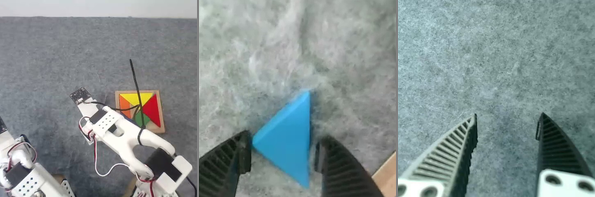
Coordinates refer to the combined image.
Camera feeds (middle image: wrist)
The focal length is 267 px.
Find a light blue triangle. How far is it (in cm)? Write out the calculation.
Position in the image: (287, 133)
Edges: (253, 136), (311, 139)
Size in pixels = √((311 − 253)² + (139 − 136)²) = 58 px
Physical size ≈ 2.5 cm
Depth = focal length × physical size ÷ size in pixels = 267 × 2.5 ÷ 58 = 11.5 cm
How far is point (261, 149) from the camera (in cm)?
11.7
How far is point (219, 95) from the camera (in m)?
0.114
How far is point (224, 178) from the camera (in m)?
0.094
